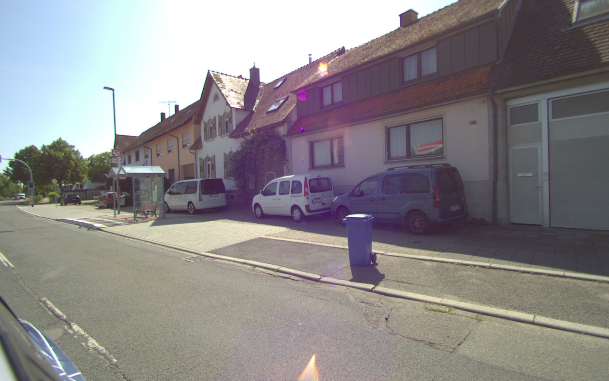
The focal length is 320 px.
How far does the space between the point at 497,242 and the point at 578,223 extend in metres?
3.07

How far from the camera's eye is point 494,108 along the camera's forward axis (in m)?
9.00

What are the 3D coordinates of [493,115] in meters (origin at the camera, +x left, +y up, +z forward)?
(-5.57, 2.07, 9.11)

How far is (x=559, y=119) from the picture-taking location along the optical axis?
8280 mm

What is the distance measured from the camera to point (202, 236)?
996cm

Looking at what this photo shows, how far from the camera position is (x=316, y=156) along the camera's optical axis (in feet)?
51.1

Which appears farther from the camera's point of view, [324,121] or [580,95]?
[324,121]

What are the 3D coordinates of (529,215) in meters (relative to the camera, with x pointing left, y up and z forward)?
(-6.42, -0.70, 8.85)

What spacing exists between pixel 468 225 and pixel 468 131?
9.09ft

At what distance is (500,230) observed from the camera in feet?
26.4

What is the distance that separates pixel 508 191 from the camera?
9.14m

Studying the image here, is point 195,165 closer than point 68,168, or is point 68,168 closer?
point 195,165

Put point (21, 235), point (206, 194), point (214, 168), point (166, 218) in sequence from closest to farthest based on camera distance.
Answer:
point (21, 235)
point (166, 218)
point (206, 194)
point (214, 168)

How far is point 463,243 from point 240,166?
1447cm

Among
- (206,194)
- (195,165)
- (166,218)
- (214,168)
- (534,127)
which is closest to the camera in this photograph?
(534,127)

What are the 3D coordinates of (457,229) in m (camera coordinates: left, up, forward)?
(-4.32, -1.07, 8.67)

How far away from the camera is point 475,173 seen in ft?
31.3

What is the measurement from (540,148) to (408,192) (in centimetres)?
373

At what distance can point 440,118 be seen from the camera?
10777 millimetres

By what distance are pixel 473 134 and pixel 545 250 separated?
14.7 feet

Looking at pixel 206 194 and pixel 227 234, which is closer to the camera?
pixel 227 234

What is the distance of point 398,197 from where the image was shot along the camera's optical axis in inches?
351

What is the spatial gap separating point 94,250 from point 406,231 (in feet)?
27.8
